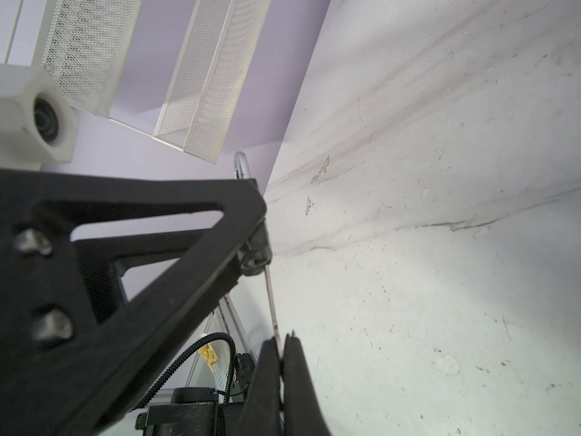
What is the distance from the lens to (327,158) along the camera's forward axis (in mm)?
371

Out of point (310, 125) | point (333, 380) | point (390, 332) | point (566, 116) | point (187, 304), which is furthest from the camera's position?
point (310, 125)

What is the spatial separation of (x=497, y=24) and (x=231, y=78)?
309 millimetres

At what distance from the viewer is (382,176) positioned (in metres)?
0.277

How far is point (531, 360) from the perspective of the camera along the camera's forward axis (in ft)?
0.502

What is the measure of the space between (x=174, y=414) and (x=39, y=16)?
1.739 ft

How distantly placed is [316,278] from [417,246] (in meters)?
0.137

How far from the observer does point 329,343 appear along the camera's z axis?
10.95 inches

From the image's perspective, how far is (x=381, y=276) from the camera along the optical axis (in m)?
0.247

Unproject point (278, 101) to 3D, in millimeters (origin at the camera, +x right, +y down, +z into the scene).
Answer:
(-29, -246, 541)

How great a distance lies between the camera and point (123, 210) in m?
0.073

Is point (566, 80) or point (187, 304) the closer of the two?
point (187, 304)

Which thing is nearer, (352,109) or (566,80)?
(566,80)

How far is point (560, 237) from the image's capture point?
0.508 feet

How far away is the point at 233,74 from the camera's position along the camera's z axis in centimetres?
36.2

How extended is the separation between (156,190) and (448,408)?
225mm

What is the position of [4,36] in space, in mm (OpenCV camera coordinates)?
(-408, -243, 321)

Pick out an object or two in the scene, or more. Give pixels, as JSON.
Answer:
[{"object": "key", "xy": [271, 302]}]
